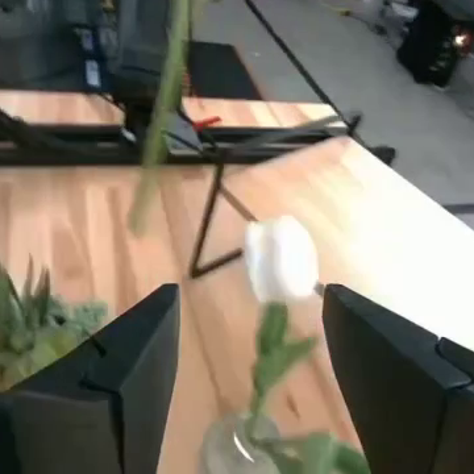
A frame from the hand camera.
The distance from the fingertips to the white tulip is 0.092 m.
